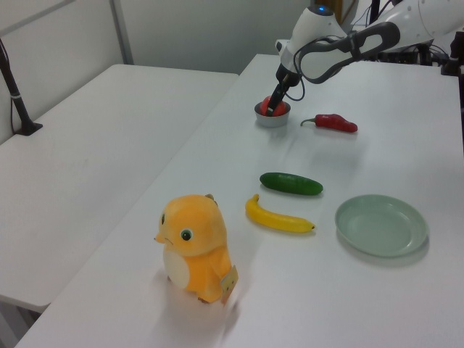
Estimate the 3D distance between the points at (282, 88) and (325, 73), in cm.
22.5
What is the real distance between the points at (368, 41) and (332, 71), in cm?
11.4
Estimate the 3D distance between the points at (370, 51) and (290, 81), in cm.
30.1
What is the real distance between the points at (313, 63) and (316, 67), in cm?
1.1
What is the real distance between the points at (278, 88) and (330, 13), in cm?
25.9
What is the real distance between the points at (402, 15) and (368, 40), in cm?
8.6
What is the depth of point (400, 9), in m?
0.989
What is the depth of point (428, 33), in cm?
98.3
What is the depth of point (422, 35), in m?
0.986
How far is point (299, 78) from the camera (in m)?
1.288
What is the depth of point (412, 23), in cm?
97.6
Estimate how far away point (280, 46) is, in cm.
128.2
